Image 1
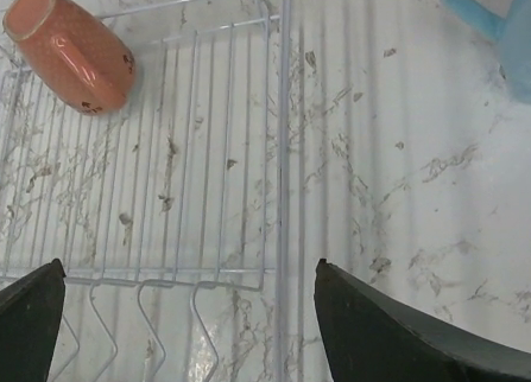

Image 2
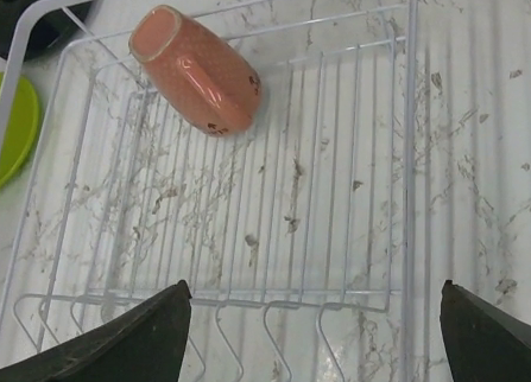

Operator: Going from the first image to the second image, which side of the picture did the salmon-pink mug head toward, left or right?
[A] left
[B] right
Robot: B
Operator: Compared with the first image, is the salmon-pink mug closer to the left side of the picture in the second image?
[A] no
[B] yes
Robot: A
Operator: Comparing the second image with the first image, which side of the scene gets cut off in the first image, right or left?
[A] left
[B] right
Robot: A
